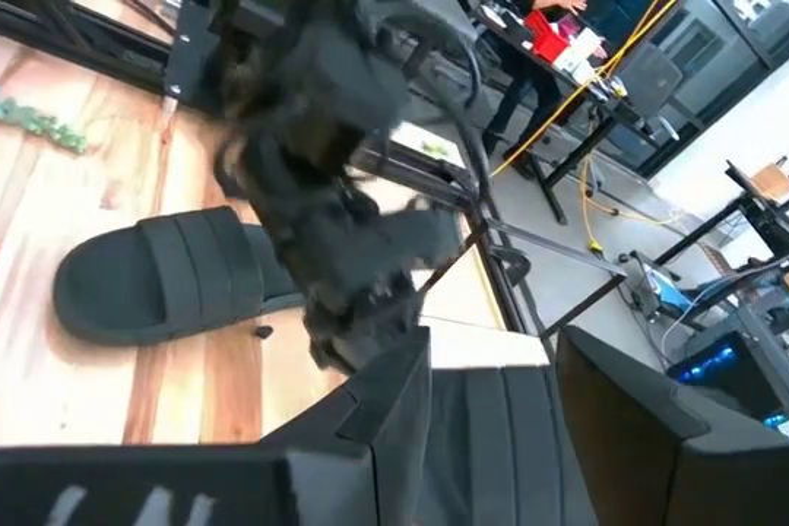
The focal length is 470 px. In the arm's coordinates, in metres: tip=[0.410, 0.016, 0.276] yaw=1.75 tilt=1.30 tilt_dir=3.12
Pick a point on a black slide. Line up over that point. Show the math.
Black slide: at (176, 276)
Spot straight below the gripper: below the picture
Offset right in the picture ≈ -0.092 m
Offset up in the picture ≈ 0.180 m
Picture right, in the arm's axes = (cos(yaw), sin(yaw)) = (cos(1.75), sin(1.75)) = (-0.178, 0.984)
Picture up, in the arm's axes = (-sin(yaw), cos(yaw)) = (-0.984, -0.178)
Move = offset right · picture right + offset up · picture up = -0.092 · (-0.178, 0.984) + 0.180 · (-0.984, -0.178) = (-0.161, -0.123) m
Target = tip + move = (0.410, 0.016) + (-0.161, -0.123) = (0.249, -0.107) m
Distance to move = √((-0.161)² + (-0.123)²) = 0.203 m
Lined up before the move (within 0.02 m)? 0.203 ≥ 0.02, so no
